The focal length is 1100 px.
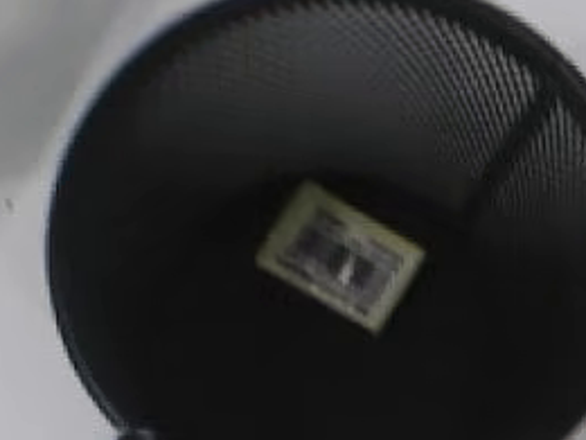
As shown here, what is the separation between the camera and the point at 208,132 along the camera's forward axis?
0.654 feet

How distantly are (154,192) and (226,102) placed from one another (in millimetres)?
20

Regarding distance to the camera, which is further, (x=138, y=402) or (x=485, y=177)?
(x=485, y=177)

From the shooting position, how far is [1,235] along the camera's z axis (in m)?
0.259

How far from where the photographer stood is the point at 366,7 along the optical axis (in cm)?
17.0

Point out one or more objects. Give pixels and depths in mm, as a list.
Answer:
- pen holder (350, 247): 244 mm

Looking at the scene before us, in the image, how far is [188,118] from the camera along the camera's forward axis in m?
0.188

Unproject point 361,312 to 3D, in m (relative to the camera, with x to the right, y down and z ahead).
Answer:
(0.015, 0.020, 0.244)

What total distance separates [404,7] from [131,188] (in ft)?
0.171

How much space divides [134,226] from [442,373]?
0.278 feet

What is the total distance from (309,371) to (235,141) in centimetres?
5.9

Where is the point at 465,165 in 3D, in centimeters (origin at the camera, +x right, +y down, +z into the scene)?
(3.3, -1.0, 21.1)

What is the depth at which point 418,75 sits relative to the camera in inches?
7.42

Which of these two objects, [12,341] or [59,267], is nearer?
[59,267]

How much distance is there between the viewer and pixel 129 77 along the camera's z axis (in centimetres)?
15.9

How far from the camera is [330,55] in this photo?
18.6 centimetres

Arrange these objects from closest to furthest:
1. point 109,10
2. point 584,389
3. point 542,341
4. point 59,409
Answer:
point 584,389
point 542,341
point 59,409
point 109,10

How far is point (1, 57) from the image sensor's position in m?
0.272
